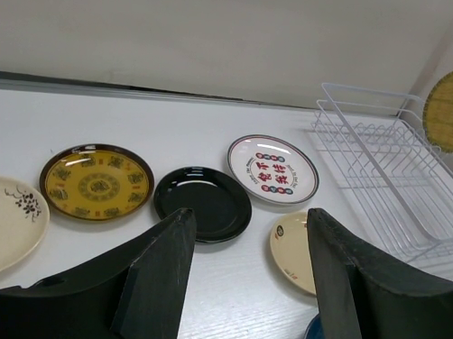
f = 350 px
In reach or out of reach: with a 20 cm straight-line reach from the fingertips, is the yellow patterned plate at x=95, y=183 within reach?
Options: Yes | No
No
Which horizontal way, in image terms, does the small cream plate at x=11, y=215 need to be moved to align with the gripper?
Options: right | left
right
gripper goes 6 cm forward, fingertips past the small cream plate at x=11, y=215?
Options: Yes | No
No
